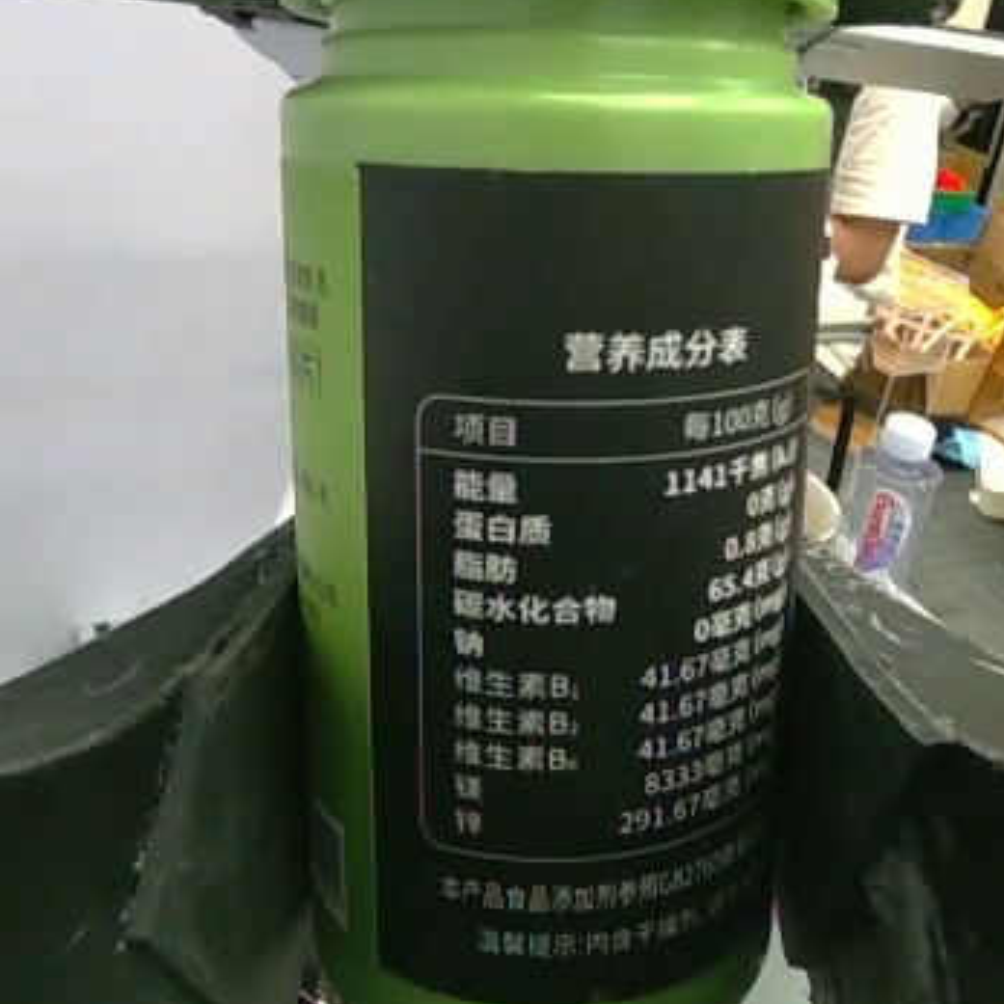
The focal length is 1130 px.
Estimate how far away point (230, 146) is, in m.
0.630
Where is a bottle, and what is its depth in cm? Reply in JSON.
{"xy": [556, 146], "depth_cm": 8.3}
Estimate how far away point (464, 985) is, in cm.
10.0
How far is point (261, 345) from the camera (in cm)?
68.9
